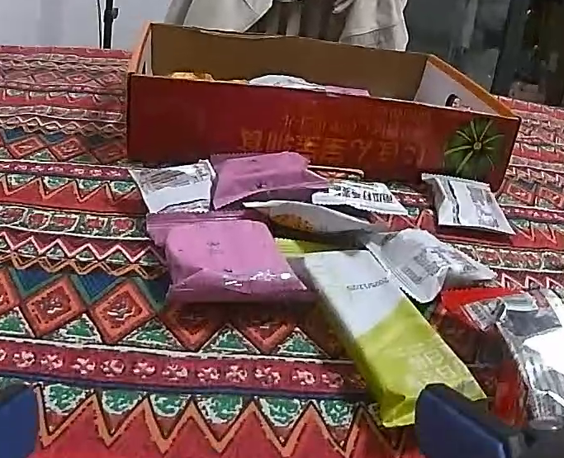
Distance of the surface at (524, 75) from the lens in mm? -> 3743 mm.
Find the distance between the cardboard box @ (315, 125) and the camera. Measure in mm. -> 467 mm.
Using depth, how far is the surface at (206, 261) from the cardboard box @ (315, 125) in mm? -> 192 mm.
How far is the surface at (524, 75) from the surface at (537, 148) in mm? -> 3470 mm.
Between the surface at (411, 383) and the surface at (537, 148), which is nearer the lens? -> The surface at (411, 383).
